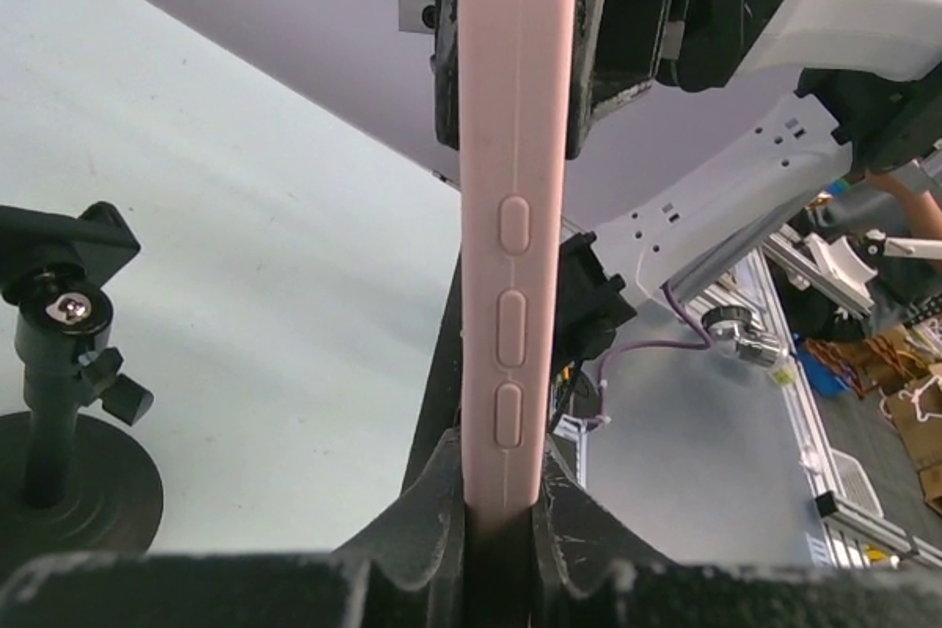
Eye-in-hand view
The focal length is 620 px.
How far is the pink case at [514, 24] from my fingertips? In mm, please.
99 mm
